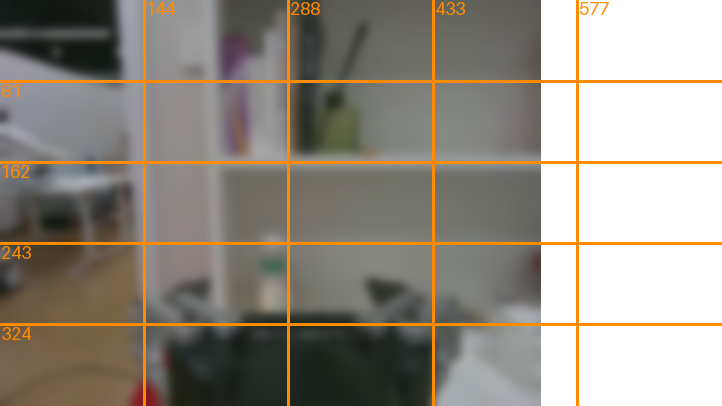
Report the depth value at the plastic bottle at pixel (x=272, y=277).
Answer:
Approximately 22.6 inches
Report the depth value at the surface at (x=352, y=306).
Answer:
Approximately 29.7 inches
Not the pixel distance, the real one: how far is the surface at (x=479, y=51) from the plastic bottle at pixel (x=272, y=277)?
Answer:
Approximately 26.5 inches
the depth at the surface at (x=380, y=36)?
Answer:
Approximately 28.8 inches
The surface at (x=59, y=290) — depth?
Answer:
Approximately 98.4 inches
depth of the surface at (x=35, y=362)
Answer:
Approximately 67.3 inches
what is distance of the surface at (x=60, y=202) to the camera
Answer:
Approximately 158.3 inches
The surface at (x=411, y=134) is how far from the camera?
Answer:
Approximately 30.4 inches
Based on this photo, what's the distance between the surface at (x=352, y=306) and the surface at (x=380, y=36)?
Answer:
Approximately 23.8 inches
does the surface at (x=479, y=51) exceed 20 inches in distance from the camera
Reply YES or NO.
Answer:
YES
